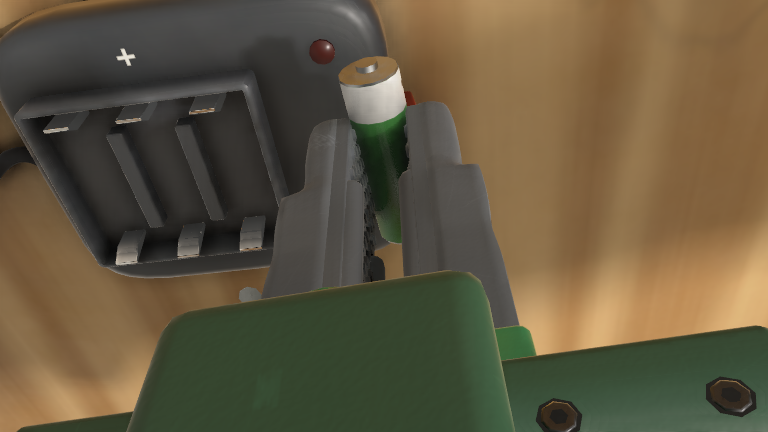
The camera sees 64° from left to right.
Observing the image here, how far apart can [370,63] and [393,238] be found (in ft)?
0.159

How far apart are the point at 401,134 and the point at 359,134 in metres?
0.010

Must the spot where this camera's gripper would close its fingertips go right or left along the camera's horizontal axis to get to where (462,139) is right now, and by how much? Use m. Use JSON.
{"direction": "right", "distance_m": 0.029}

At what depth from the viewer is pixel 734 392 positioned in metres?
0.064

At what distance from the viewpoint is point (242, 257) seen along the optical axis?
24.4cm

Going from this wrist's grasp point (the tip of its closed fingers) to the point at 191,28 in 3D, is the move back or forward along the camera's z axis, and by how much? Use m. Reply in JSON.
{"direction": "forward", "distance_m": 0.029}

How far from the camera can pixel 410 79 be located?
8.73 inches

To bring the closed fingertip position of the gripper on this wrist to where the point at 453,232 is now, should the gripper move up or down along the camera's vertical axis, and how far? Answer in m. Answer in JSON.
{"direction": "down", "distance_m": 0.018}

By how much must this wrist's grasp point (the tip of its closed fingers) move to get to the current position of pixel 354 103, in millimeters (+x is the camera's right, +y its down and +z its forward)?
(-8, -11, -17)

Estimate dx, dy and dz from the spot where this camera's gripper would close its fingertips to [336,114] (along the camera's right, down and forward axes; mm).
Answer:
(-17, -19, 48)

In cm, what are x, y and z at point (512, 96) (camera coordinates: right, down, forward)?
(4.7, -4.4, 22.7)

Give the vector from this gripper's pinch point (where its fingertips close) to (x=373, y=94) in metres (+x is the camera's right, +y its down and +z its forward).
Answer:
(-0.004, -0.012, -0.020)

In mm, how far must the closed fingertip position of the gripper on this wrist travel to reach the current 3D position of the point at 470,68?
78

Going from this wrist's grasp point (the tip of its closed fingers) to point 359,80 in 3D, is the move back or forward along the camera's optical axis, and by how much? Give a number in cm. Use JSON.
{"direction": "back", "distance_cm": 1.9}

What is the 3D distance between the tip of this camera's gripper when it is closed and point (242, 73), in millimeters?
64

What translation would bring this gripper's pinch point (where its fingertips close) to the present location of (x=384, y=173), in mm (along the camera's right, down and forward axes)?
(-1, 5, -6)

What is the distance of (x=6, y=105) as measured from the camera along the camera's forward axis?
7.95 inches

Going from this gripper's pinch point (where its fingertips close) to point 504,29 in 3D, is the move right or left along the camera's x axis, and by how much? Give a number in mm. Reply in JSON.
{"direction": "right", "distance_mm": 40}

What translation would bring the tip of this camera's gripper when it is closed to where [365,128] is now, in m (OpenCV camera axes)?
(-0.006, -0.006, -0.013)

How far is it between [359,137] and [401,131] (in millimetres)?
10
